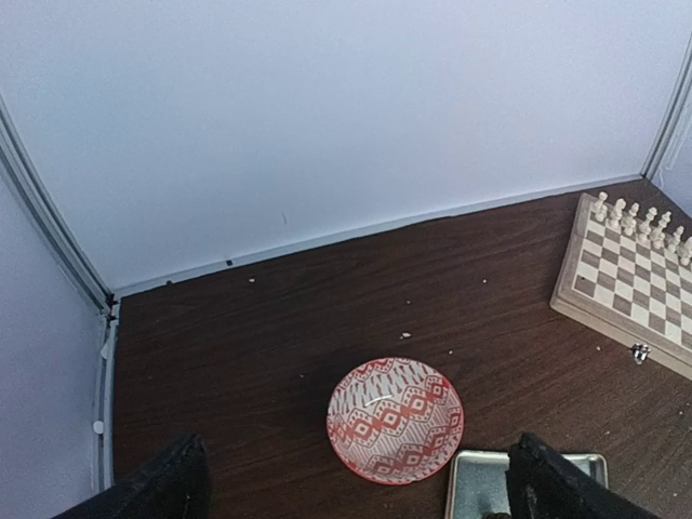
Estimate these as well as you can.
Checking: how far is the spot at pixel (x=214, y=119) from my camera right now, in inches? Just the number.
14.5
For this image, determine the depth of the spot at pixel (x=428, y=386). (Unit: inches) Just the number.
12.8
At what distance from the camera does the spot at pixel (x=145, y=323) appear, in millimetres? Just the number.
426
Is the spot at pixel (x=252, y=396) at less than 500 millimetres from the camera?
yes
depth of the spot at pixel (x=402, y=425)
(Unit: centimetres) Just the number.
33.0
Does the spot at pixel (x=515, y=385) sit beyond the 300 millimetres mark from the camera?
yes
